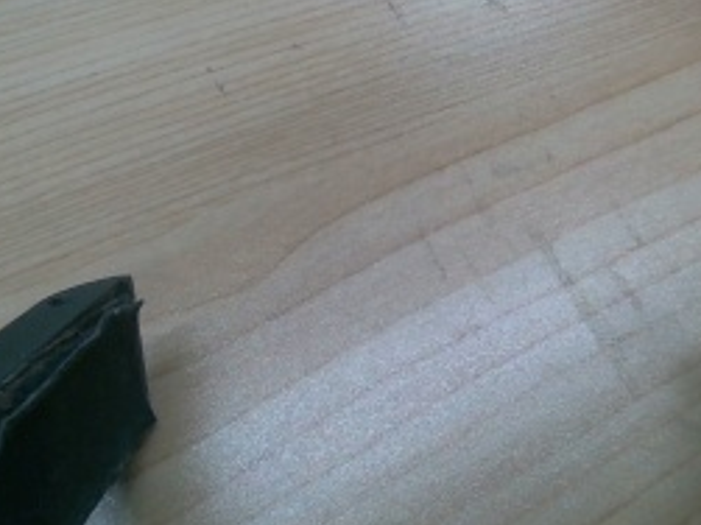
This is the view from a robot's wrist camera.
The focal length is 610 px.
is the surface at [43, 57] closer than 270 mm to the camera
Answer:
yes
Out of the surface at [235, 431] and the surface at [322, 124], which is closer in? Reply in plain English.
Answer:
The surface at [235, 431].
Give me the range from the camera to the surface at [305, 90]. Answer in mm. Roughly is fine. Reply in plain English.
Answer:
127 mm.
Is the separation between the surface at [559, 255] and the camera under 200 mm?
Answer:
yes
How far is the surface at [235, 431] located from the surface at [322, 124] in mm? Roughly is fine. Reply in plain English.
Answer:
Looks like 62 mm.
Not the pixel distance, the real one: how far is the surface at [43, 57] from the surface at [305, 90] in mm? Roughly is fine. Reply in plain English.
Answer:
Close to 59 mm.
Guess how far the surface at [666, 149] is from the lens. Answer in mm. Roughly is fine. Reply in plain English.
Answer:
It's 117 mm away.
